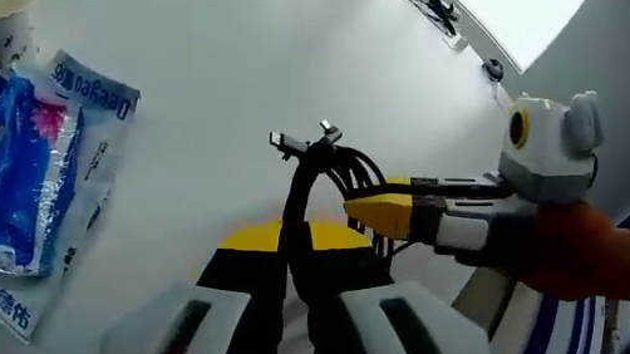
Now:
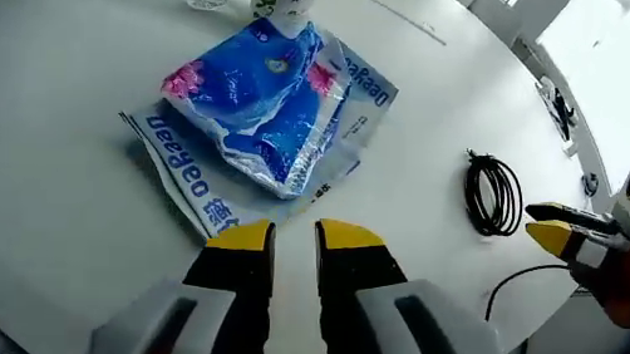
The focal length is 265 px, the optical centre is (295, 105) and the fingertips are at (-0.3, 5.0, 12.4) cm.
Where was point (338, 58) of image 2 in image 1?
[63, 85]
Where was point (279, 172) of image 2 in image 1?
[25, 251]
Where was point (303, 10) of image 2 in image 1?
[24, 48]
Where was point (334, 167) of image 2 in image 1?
[77, 223]
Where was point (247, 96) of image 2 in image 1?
out of view
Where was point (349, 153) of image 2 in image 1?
[91, 197]
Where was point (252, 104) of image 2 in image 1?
out of view
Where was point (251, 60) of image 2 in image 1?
out of view
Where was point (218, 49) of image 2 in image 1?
out of view
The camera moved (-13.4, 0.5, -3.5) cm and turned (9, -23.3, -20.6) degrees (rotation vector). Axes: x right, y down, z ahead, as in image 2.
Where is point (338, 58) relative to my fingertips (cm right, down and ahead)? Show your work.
In image 1: (63, 85)
Lens distortion: too large to triangulate
Estimated depth ≈ 23.3 cm
Right of the camera = (x − centre x) × depth / focal length = (338 − 295) × 23.3 / 265 = 3.8 cm
Down from the camera = (y − centre y) × depth / focal length = (58 − 105) × 23.3 / 265 = -4.1 cm
Offset = (right, down, depth) − fingertips = (3.8, -4.1, 23.3) − (-0.3, 5.0, 12.4) = (4.1, -9.1, 10.9) cm
Between the fingers? no
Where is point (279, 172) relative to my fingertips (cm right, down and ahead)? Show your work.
In image 1: (25, 251)
Lens distortion: too large to triangulate
Estimated depth ≈ 16.2 cm
Right of the camera = (x − centre x) × depth / focal length = (279 − 295) × 16.2 / 265 = -1.0 cm
Down from the camera = (y − centre y) × depth / focal length = (172 − 105) × 16.2 / 265 = 4.1 cm
Offset = (right, down, depth) − fingertips = (-1.0, 4.1, 16.2) − (-0.3, 5.0, 12.4) = (-0.7, -0.9, 3.8) cm
Between the fingers? no
